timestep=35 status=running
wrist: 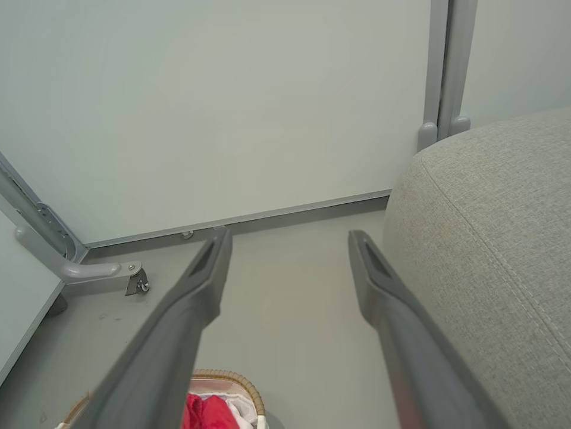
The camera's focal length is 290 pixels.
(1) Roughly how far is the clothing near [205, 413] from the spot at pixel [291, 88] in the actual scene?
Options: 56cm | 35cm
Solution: 56cm
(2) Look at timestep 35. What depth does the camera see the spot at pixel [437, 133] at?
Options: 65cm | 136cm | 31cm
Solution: 65cm
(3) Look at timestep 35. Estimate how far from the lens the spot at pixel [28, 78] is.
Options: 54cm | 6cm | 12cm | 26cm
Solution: 54cm
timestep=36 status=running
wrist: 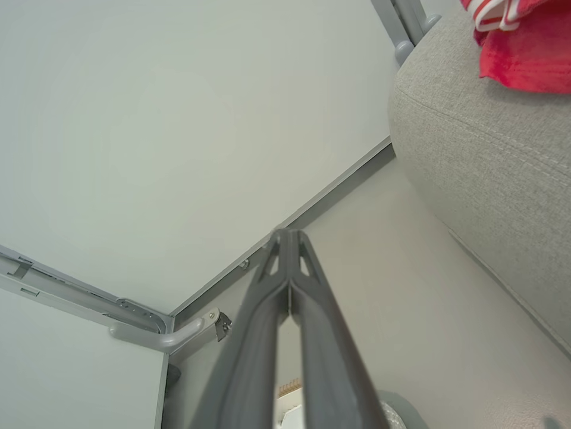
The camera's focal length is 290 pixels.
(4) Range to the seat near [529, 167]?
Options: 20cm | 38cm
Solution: 20cm
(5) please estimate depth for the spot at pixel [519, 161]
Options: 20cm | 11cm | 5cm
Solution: 20cm
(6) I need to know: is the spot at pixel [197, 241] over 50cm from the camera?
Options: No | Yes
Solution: Yes
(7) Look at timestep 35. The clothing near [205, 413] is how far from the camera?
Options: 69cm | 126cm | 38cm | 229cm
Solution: 38cm
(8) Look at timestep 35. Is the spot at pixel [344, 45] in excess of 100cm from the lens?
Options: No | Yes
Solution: No
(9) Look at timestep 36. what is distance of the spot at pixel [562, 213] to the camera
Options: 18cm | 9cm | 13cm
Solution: 18cm
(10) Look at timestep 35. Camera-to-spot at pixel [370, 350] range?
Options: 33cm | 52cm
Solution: 52cm
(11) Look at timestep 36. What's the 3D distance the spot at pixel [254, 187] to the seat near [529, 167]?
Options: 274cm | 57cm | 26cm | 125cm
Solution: 57cm
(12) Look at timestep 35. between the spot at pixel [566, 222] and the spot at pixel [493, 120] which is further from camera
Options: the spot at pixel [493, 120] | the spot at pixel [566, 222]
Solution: the spot at pixel [493, 120]
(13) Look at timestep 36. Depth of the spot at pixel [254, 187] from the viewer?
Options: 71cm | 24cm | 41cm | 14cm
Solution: 71cm
